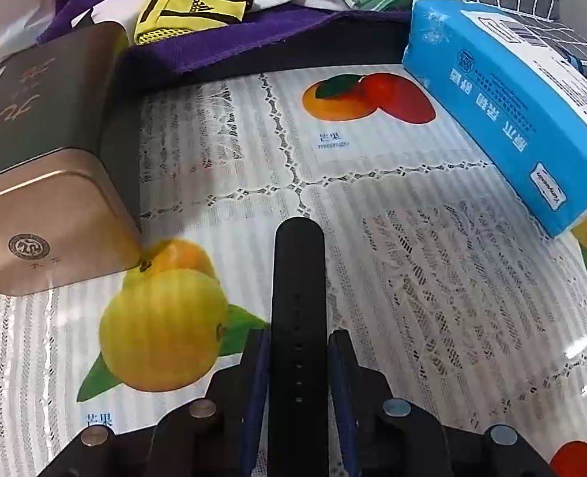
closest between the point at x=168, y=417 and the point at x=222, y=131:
the point at x=168, y=417
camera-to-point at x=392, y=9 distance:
18.8 cm
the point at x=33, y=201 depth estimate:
9.2 cm
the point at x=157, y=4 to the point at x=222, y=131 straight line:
12.6 cm
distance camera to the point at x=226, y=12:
22.0 cm
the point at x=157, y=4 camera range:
20.1 cm
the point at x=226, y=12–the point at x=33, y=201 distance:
20.3 cm
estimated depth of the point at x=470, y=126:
18.6 cm
